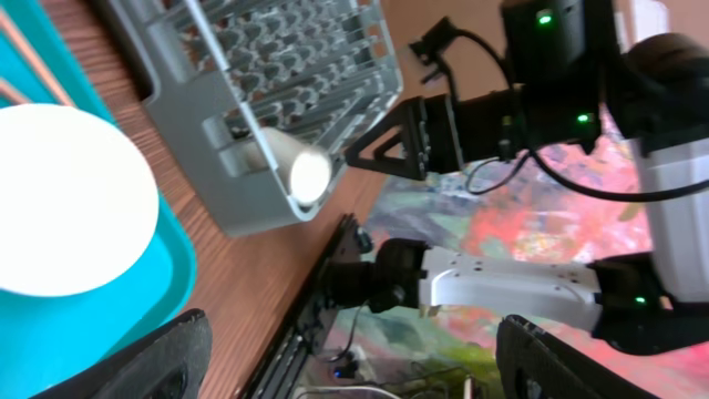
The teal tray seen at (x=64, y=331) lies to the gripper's left.
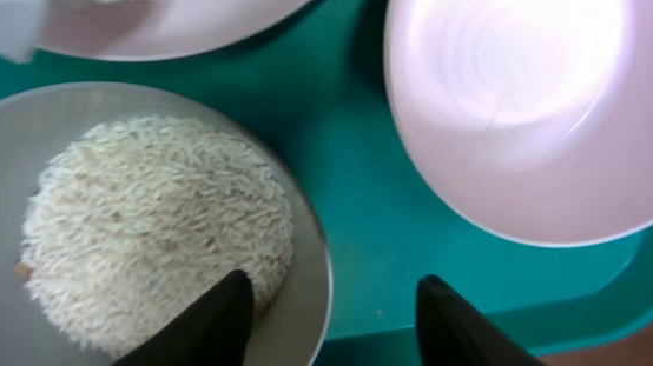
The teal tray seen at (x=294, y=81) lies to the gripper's left.
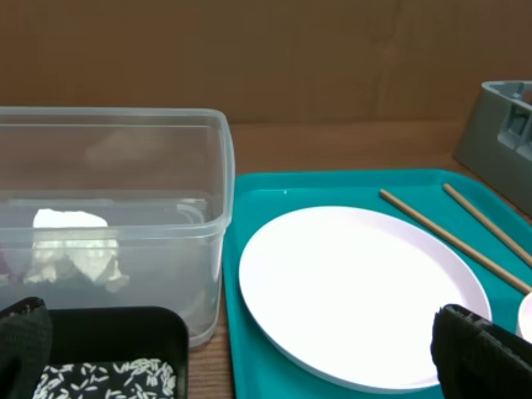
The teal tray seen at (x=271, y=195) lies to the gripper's right.
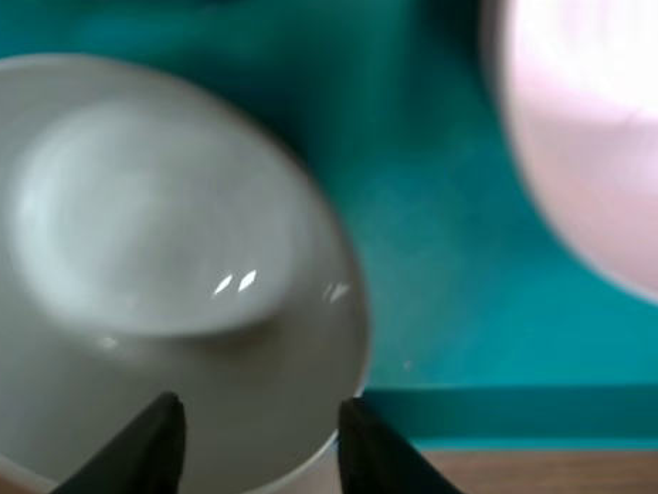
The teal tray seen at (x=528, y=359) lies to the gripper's right.
